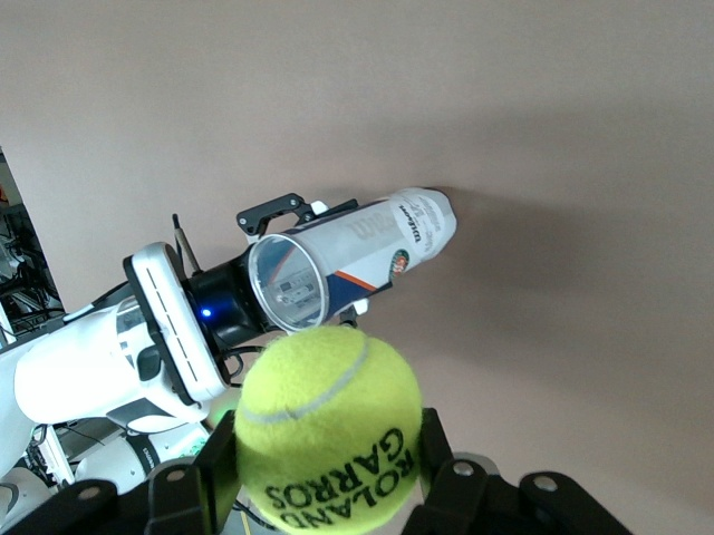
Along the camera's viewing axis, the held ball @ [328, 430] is 11 cm out.
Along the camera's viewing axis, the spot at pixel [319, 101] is 49 cm out.
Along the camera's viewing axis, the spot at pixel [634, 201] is 34 cm out.
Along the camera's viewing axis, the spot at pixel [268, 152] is 57 cm out.
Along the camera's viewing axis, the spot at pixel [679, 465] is 39 cm out.
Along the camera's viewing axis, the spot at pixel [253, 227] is 38 cm out.
